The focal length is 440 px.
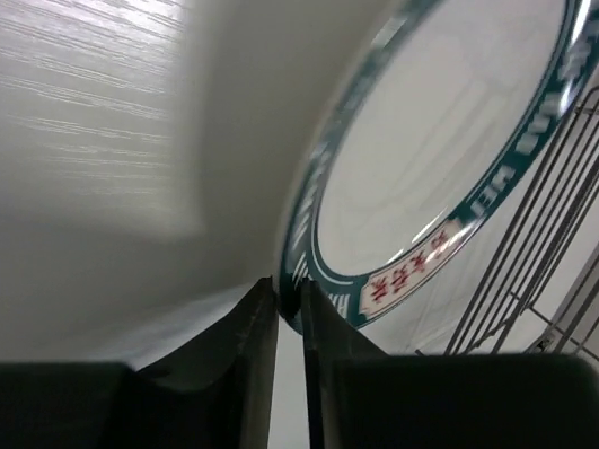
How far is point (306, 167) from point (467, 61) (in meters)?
0.084

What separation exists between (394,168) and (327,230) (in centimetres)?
3.7

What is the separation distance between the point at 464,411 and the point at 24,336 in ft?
0.342

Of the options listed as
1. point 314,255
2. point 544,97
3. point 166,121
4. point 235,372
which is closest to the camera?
point 235,372

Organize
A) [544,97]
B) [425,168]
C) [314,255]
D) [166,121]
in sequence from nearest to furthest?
[166,121] → [314,255] → [425,168] → [544,97]

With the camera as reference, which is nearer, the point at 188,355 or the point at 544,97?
the point at 188,355

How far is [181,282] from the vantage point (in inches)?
4.98

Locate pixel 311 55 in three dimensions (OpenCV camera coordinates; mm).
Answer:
(3, -45, 119)

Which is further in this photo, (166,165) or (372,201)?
(372,201)

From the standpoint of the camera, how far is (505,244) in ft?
1.082

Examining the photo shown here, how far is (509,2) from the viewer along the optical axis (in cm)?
16.3

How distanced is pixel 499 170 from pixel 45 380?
0.236 metres

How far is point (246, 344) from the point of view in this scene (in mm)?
88

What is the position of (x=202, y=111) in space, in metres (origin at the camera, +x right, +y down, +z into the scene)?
(-0.023, -0.027, 0.105)

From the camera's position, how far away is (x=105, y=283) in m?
0.110

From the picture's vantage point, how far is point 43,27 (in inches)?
3.02

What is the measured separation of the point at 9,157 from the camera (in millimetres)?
83

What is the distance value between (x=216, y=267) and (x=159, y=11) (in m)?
0.071

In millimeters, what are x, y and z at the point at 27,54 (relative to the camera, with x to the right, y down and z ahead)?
(-47, -29, 77)

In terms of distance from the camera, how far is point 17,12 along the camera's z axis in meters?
0.074

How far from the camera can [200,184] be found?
0.377 feet

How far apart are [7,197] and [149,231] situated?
3.3 cm
